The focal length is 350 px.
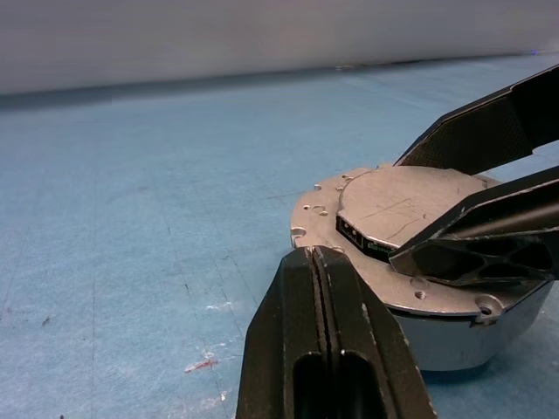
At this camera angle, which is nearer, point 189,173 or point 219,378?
point 219,378

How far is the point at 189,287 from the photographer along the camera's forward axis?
0.159m

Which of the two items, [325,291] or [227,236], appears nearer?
[325,291]

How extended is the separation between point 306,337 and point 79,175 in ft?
0.861

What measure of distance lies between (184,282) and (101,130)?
0.871 ft

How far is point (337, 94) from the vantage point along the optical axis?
46.4 centimetres

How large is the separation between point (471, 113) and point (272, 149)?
0.191 metres

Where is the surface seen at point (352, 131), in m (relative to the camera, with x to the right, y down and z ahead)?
(0.071, -0.081, 0.341)

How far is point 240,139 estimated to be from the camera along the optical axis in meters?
0.328

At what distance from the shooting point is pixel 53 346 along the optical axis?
0.133m

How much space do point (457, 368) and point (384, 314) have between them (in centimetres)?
5.5

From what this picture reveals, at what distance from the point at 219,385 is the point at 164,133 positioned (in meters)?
0.283

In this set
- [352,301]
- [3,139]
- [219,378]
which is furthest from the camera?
[3,139]

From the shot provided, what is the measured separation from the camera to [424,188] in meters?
0.125

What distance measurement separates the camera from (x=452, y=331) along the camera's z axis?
93mm

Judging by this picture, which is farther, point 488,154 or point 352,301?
point 488,154

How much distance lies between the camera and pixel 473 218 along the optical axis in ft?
0.286

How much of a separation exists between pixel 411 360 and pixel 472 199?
0.049 m

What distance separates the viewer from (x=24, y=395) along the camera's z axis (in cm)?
11.6

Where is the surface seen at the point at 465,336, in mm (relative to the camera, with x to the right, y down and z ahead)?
(51, 34, 95)

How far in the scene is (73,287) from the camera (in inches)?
6.30

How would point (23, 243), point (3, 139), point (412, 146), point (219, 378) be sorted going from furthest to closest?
point (3, 139), point (23, 243), point (412, 146), point (219, 378)

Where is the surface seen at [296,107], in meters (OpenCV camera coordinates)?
(0.019, -0.127, 0.414)
